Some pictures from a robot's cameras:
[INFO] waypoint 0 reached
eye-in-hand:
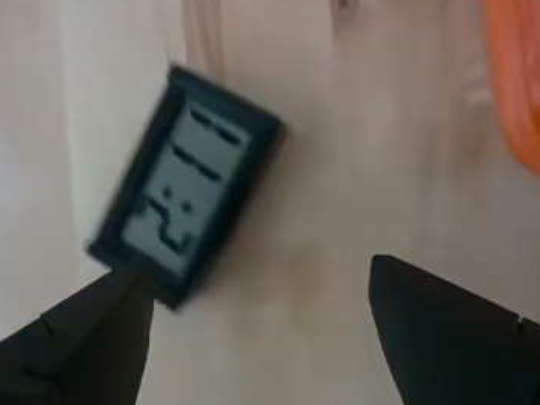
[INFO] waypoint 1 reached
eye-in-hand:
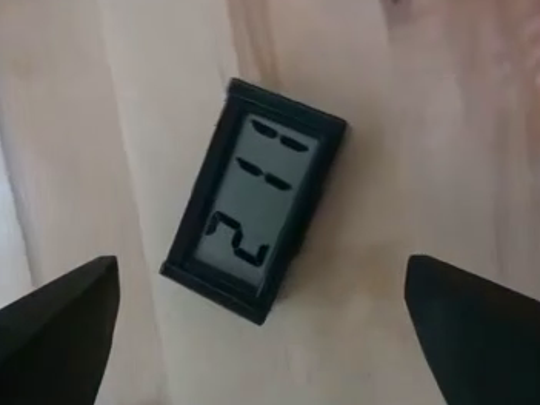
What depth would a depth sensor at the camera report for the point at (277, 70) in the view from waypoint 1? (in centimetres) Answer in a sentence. The camera sees the point at (277, 70) in the view from waypoint 1 at a depth of 14.7 centimeters.
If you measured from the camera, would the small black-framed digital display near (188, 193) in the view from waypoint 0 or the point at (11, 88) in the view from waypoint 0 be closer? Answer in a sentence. In the comparison between the small black-framed digital display near (188, 193) in the view from waypoint 0 and the point at (11, 88) in the view from waypoint 0, the closer to the camera is the small black-framed digital display near (188, 193) in the view from waypoint 0.
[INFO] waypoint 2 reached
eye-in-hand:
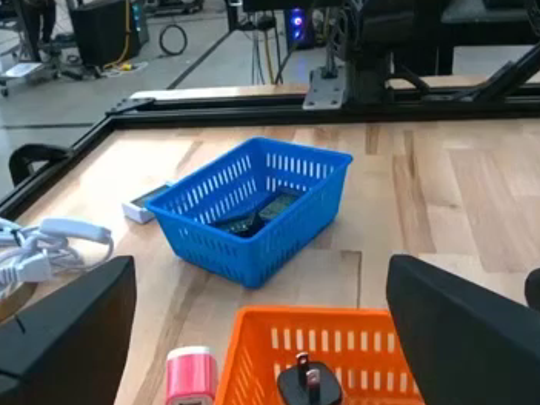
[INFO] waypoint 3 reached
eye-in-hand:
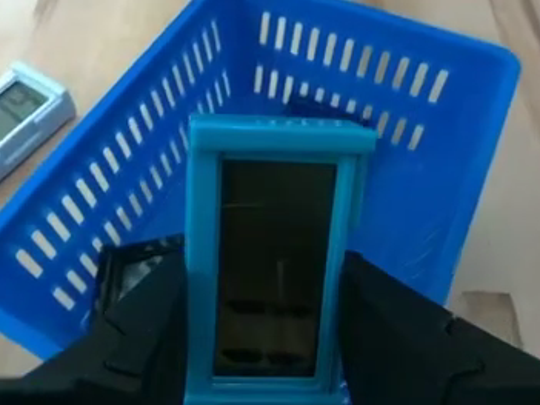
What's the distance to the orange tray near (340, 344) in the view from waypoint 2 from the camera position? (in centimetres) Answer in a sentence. The orange tray near (340, 344) in the view from waypoint 2 sits 27.8 centimeters from the camera.
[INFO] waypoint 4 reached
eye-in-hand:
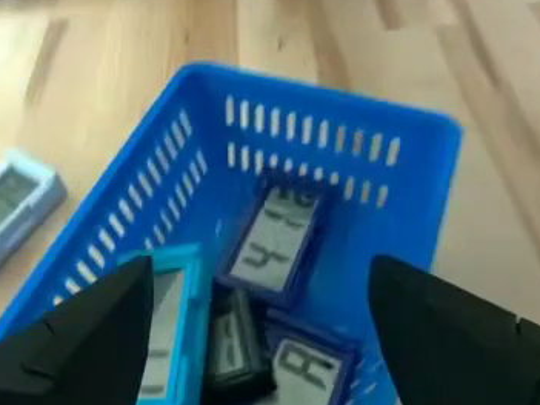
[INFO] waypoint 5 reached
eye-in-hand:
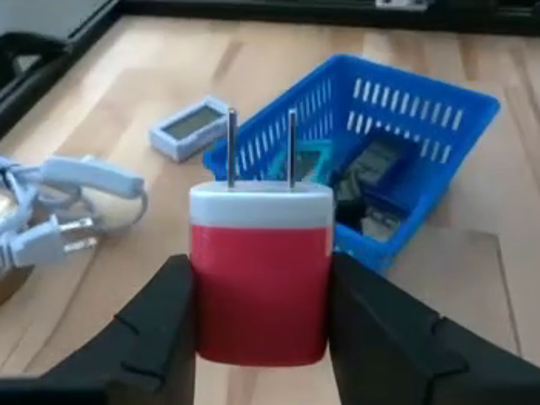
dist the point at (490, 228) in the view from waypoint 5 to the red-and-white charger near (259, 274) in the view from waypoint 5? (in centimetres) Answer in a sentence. From the point at (490, 228) in the view from waypoint 5 to the red-and-white charger near (259, 274) in the view from waypoint 5 it is 25.5 centimeters.
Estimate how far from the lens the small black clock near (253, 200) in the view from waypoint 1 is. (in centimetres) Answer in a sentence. The estimated depth of the small black clock near (253, 200) in the view from waypoint 1 from the camera is 14.1 centimeters.
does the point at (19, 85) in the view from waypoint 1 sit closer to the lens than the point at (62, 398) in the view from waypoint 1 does No.
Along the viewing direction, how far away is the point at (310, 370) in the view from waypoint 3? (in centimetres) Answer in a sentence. The point at (310, 370) in the view from waypoint 3 is at a depth of 9.7 centimeters.
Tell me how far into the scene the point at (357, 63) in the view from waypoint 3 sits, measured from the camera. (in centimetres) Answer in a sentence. The camera sees the point at (357, 63) in the view from waypoint 3 at a depth of 19.2 centimeters.
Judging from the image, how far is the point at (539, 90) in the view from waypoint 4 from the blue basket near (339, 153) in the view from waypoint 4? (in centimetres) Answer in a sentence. The estimated distance from the blue basket near (339, 153) in the view from waypoint 4 to the point at (539, 90) in the view from waypoint 4 is 13.3 centimeters.
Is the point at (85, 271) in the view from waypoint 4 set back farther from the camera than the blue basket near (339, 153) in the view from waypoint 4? No.
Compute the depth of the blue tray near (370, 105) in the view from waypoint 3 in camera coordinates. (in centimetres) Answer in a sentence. The estimated depth of the blue tray near (370, 105) in the view from waypoint 3 from the camera is 20.2 centimeters.
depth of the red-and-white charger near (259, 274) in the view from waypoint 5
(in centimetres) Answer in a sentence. The red-and-white charger near (259, 274) in the view from waypoint 5 lies at roughly 9.3 centimeters from the camera.
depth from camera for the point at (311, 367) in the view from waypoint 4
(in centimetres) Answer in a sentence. The point at (311, 367) in the view from waypoint 4 has a depth from the camera of 17.9 centimeters.
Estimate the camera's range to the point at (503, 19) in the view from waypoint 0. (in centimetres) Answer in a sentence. In camera coordinates, the point at (503, 19) in the view from waypoint 0 has a depth of 8.0 centimeters.
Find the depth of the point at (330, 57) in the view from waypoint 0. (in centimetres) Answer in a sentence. Relative to the camera, the point at (330, 57) in the view from waypoint 0 sits at a depth of 13.9 centimeters.
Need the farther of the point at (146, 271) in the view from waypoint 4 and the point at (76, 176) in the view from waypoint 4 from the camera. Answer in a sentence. Of the point at (146, 271) in the view from waypoint 4 and the point at (76, 176) in the view from waypoint 4, the one sitting further away is the point at (76, 176) in the view from waypoint 4.
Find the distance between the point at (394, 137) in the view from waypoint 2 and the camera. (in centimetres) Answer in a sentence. The point at (394, 137) in the view from waypoint 2 sits 60.7 centimeters from the camera.
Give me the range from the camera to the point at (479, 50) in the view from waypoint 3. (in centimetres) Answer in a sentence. The estimated depth of the point at (479, 50) in the view from waypoint 3 from the camera is 17.0 centimeters.
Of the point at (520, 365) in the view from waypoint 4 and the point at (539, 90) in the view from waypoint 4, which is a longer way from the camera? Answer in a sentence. Of the point at (520, 365) in the view from waypoint 4 and the point at (539, 90) in the view from waypoint 4, the more distant from the viewpoint is the point at (539, 90) in the view from waypoint 4.
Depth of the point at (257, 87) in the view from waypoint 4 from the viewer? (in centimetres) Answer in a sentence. The point at (257, 87) in the view from waypoint 4 is at a depth of 20.2 centimeters.
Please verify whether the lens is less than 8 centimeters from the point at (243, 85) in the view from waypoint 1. No.
